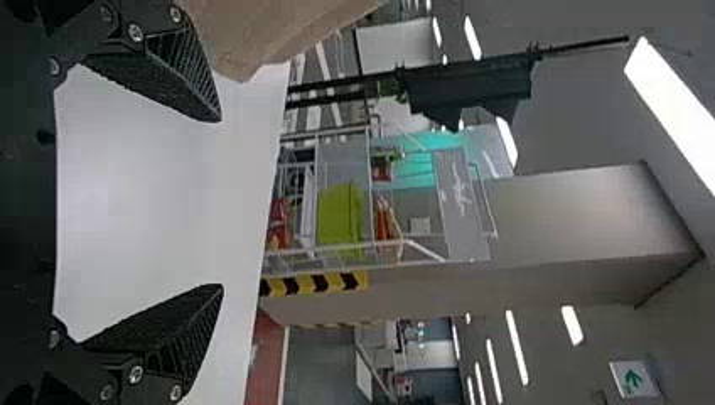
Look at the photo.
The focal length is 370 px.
For point (85, 226) versus point (395, 32), closer to the camera is point (85, 226).
The camera is separated from point (506, 21) by 16 ft.
The nearer to the camera, of point (199, 252) and point (407, 242), is point (199, 252).
Going straight from point (199, 252) to point (506, 21) covers 18 ft.
